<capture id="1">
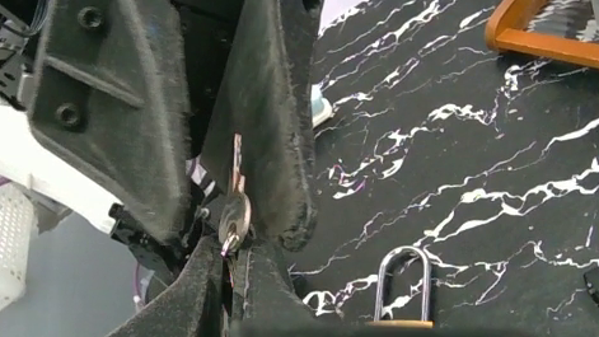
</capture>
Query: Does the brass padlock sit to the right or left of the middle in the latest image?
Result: right
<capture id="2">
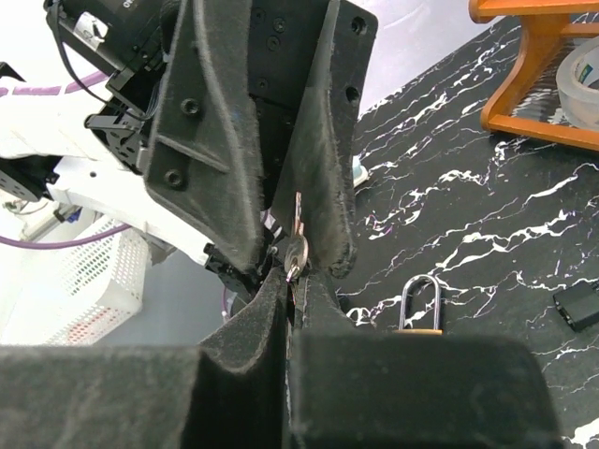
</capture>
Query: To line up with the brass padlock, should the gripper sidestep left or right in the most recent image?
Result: right
